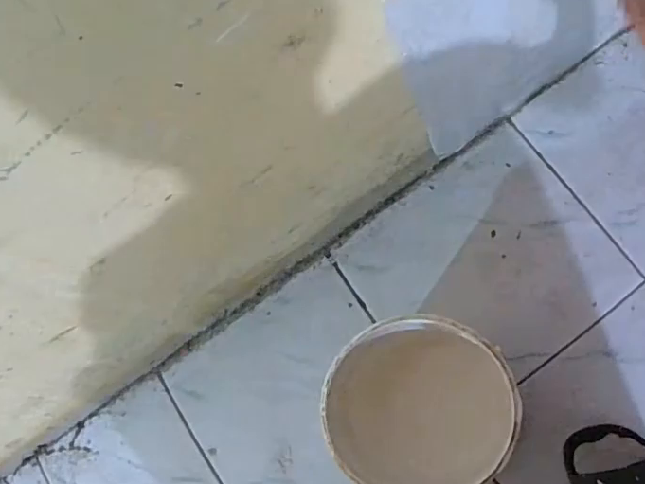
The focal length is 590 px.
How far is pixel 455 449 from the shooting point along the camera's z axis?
62.0cm

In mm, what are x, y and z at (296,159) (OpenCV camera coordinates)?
(-24, -75, 538)

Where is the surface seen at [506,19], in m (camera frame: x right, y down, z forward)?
(0.181, -0.223, 0.533)

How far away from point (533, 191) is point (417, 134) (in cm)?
17.8

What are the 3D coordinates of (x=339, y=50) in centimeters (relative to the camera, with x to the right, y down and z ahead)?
(1.1, -14.9, 44.1)

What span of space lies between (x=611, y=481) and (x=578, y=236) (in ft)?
1.012

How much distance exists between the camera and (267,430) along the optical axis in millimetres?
739

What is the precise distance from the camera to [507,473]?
64.3 cm

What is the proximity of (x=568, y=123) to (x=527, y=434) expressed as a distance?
412 millimetres

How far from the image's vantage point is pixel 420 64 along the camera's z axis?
20.43 inches

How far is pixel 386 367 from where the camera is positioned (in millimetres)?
601

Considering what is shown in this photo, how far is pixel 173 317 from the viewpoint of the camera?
2.276ft

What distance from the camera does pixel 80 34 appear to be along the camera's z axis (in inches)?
11.94

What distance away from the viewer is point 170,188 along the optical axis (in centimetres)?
47.1

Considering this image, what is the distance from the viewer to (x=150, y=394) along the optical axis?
0.806 meters
